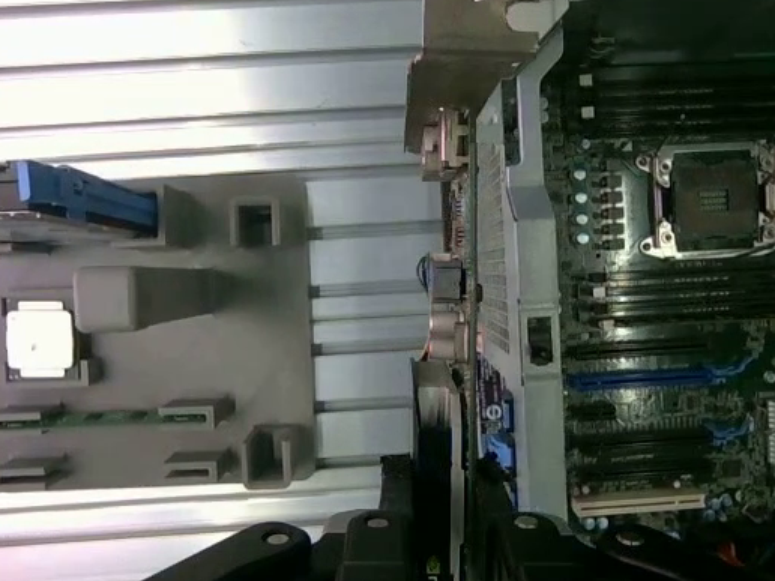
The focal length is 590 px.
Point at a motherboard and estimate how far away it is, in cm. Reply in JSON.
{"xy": [721, 192], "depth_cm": 38.9}
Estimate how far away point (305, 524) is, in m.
0.413
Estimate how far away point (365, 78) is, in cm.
40.1
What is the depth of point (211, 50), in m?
0.398
